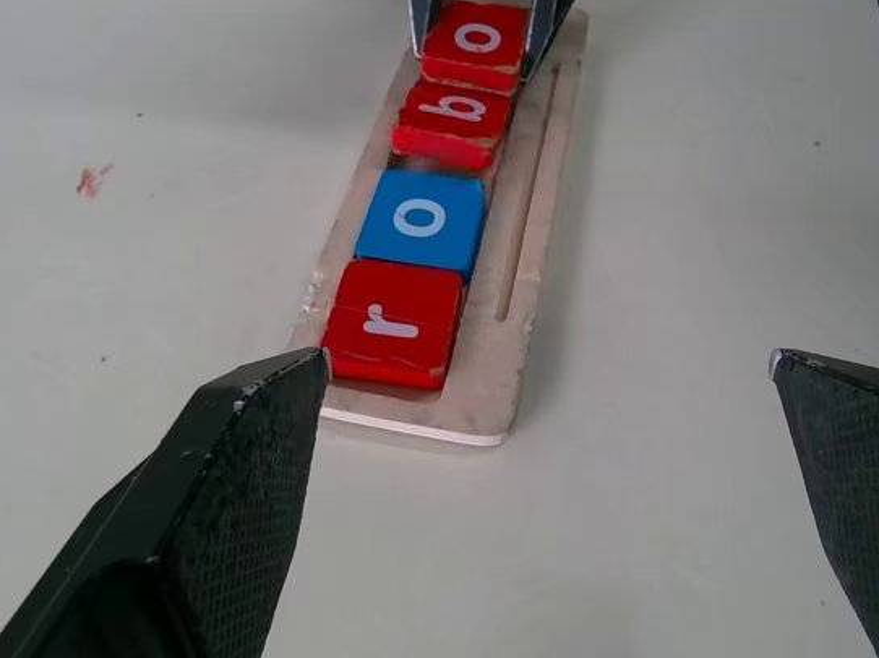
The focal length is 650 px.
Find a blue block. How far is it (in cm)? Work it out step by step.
Position in the image: (424, 219)
Edge pixels: (369, 209), (481, 231)
Size in pixels = √((481 − 369)² + (231 − 209)²) = 114 px
Real size ≈ 3.1 cm
Distance from the camera = focal length × real size ÷ size in pixels = 650 × 3.1 ÷ 114 = 17.7 cm
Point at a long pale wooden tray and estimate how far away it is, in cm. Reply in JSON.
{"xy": [475, 409], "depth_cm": 15.3}
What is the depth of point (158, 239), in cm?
18.1
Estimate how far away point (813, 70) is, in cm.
22.8
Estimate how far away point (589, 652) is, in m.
0.132
